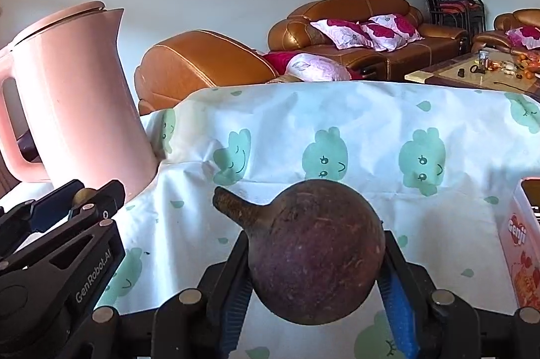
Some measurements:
**Question:** If the photo were flipped upside down, which of the pink jug or the dark fruit located at <316, 242> would end up nearer the top edge?
**Answer:** the dark fruit

**Question:** In pixel coordinates with the origin at the top-left and y increasing downward, which has the larger y value: the dark fruit located at <316, 242> or the pink jug?
**Answer:** the dark fruit

**Question:** A robot reported the pink jug as the more distant object compared with the dark fruit located at <316, 242>. Was that report accurate?
**Answer:** yes

**Question:** Counting items across the picture from one side, which side, left or right, should you count from for the pink jug to be counted after the dark fruit located at <316, 242>?
**Answer:** right

